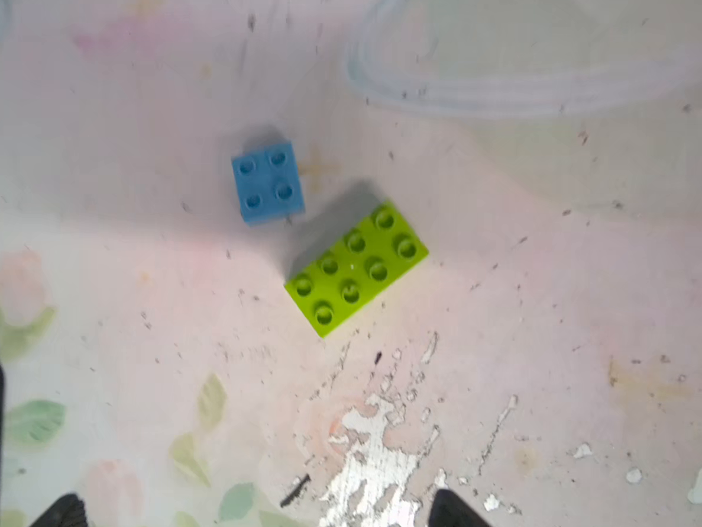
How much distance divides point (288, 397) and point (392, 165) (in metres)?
0.133

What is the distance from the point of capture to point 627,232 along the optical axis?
23.0 centimetres

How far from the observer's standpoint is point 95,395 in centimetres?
21.5

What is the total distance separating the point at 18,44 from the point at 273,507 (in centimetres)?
31.5

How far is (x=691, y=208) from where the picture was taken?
231 millimetres

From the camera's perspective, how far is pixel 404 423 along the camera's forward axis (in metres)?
0.224

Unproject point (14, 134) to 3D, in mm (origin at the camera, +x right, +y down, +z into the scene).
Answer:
(-218, -79, 218)

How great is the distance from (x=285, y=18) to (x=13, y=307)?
9.36 inches

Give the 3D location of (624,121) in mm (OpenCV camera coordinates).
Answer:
(127, -64, 231)

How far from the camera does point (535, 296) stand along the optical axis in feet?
0.746

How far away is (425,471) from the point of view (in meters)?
0.224

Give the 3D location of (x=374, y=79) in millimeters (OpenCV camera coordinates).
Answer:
(10, -93, 227)

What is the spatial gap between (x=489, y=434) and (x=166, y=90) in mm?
253

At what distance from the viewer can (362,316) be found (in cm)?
22.4

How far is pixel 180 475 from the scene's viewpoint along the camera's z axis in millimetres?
217

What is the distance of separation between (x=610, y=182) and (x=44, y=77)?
32.6 cm

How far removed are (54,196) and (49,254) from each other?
0.035 m

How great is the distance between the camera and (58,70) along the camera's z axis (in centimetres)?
22.0
